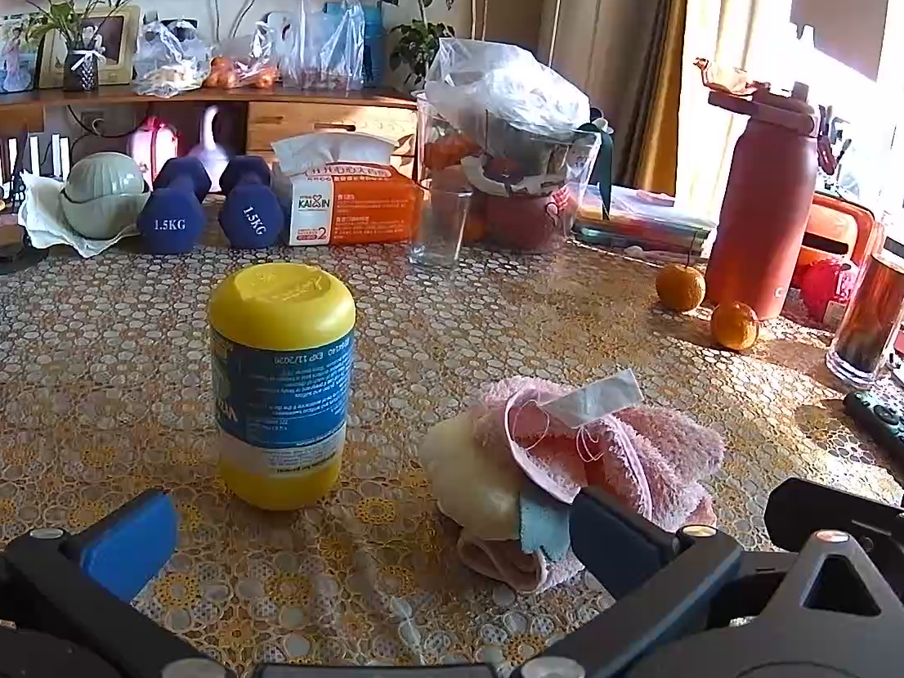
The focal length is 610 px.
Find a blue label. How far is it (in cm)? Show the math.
Position in the image: (274, 397)
Opposite edges: (214, 389), (348, 392)
Span in pixels = √((348 − 214)² + (392 − 389)²) = 134 px
True span ≈ 5.6 cm
Depth = focal length × true span ÷ span in pixels = 610 × 5.6 ÷ 134 = 25.5 cm
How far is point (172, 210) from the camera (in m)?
0.52
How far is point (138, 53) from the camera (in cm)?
141.4
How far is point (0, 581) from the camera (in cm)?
7.7
